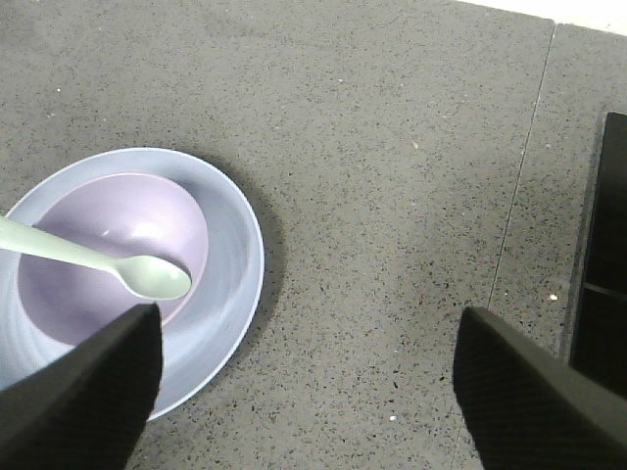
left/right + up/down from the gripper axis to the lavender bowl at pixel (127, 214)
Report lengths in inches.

left 6.0 inches, down 2.7 inches

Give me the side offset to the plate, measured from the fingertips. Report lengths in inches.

left 3.2 inches

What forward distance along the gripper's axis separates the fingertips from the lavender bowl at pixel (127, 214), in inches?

11.0 inches

